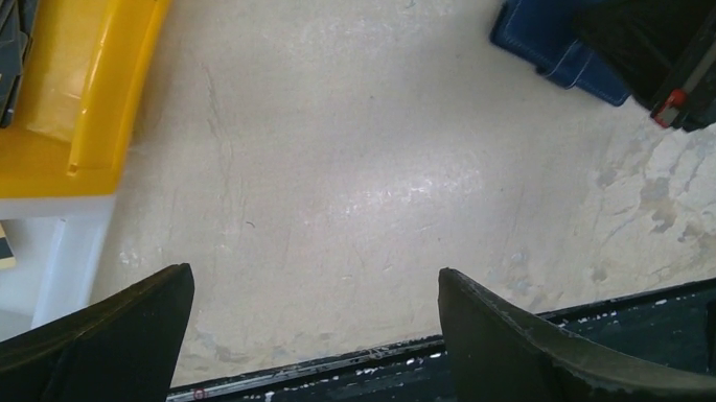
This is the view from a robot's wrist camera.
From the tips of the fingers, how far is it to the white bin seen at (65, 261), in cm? Approx. 16.5 centimeters
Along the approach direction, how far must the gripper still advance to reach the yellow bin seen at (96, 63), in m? Approx. 0.105 meters
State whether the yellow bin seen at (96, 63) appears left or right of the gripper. Left
